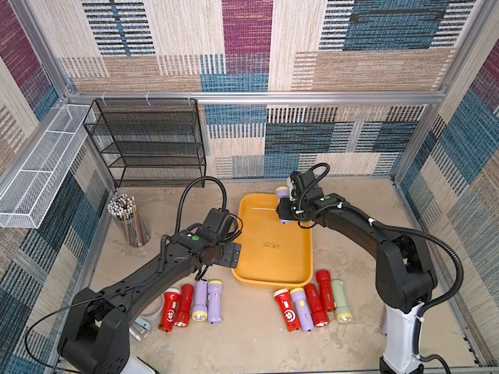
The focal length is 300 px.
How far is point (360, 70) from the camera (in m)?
0.918
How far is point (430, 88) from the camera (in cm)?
96.2
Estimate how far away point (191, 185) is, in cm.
71.3
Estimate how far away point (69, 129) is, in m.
0.907
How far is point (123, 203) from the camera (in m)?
0.908
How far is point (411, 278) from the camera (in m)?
0.542
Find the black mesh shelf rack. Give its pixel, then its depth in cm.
(145, 143), 111.4 cm
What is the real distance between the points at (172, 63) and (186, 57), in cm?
4.7
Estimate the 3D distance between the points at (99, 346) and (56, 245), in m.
0.598
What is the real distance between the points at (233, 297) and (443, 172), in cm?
79.8
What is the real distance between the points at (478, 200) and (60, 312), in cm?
127.2
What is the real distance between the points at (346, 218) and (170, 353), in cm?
59.2
